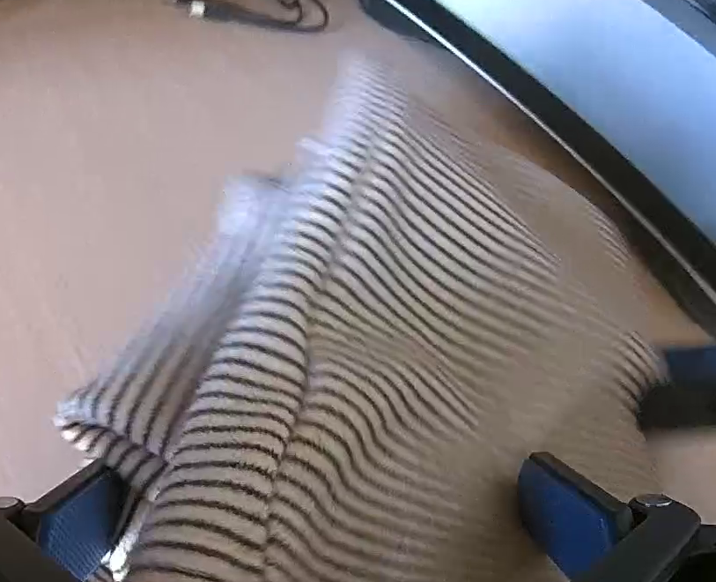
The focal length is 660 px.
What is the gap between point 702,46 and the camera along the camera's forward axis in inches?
11.91

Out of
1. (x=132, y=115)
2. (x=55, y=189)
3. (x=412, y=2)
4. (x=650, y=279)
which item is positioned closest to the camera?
(x=55, y=189)

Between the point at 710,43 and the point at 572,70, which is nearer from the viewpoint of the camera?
the point at 710,43

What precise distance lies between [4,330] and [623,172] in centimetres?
33.0

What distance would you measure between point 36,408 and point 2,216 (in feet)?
0.272

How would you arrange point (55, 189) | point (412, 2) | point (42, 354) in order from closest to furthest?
point (42, 354) < point (55, 189) < point (412, 2)

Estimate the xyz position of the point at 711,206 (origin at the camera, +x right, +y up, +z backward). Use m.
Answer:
(0.191, 0.047, -0.322)

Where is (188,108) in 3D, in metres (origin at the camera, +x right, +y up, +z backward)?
(-0.080, 0.087, -0.301)

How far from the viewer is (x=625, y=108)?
0.352 meters

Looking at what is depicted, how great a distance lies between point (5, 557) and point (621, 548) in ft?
0.273

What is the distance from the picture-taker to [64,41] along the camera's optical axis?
305mm

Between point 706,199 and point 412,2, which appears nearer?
point 706,199

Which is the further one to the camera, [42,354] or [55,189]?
[55,189]

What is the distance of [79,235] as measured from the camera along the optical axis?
223mm

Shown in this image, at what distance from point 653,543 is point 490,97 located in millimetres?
391

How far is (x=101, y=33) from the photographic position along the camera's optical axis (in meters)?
0.322

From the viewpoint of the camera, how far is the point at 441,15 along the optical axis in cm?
42.6

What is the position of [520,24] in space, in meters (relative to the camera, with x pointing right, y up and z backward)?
(0.104, 0.169, -0.390)

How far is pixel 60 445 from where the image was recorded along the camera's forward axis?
6.70 inches

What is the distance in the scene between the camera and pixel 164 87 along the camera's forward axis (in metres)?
0.306

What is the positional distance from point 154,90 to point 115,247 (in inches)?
4.42

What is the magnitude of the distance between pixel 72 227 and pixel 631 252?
30.1cm

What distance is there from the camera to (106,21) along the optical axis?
331 mm
